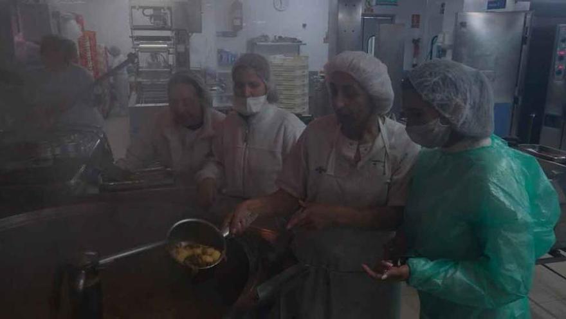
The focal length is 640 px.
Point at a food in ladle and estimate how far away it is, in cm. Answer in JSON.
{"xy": [195, 254], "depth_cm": 235.3}
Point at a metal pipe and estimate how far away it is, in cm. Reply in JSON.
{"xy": [130, 252], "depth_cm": 214.1}
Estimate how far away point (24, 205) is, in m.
2.973
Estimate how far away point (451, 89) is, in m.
2.191
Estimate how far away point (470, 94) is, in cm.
220.3
